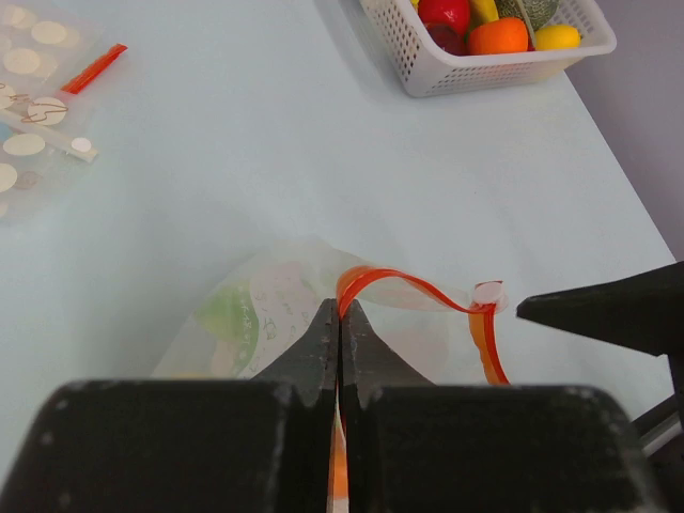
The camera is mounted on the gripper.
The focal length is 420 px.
Is the white basket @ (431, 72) positioned less than 60cm from the arm's fingertips? Write 1 for yes and 0 for no.
1
